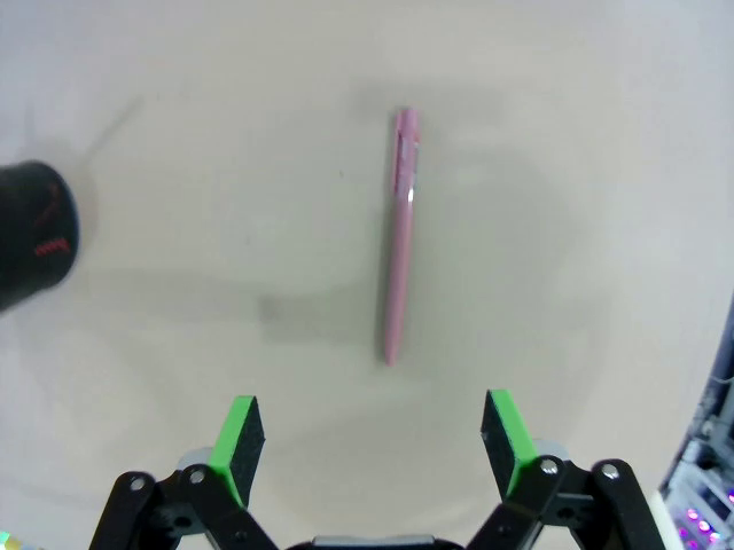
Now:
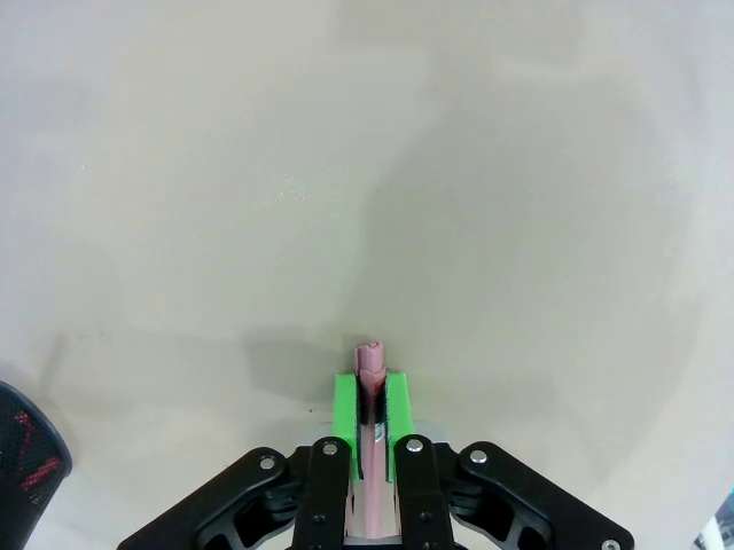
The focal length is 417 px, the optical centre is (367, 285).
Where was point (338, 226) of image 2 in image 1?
[391, 25]
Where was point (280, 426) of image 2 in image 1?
[314, 183]
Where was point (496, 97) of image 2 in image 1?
out of view
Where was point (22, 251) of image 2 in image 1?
[133, 25]
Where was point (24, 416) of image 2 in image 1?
[53, 187]
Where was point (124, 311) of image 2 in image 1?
[212, 69]
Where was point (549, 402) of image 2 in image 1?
[531, 195]
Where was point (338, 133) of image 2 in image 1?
out of view
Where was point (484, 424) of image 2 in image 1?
[481, 204]
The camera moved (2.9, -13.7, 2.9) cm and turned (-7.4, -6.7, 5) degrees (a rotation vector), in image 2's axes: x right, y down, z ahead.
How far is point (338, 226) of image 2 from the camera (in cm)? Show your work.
Same point in image 1: (391, 25)
Lens distortion: too large to triangulate
Depth by eye ≈ 13.3 cm
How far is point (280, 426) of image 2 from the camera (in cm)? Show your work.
Same point in image 1: (314, 183)
Lens distortion: too large to triangulate
Depth by eye ≈ 17.0 cm
